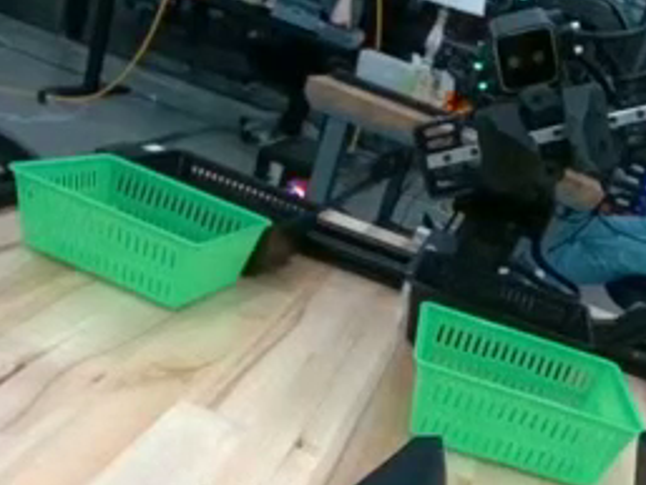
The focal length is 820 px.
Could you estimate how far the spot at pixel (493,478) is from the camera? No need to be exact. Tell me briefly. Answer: Estimated at 49 cm.
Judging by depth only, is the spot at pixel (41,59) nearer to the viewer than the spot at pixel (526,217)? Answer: nope
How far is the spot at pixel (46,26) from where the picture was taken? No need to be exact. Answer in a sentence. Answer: That's 451 cm.
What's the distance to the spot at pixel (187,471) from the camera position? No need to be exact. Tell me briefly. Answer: Roughly 42 cm.
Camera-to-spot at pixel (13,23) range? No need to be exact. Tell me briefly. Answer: About 453 cm.
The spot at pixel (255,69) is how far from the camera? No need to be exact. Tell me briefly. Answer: 396 cm.
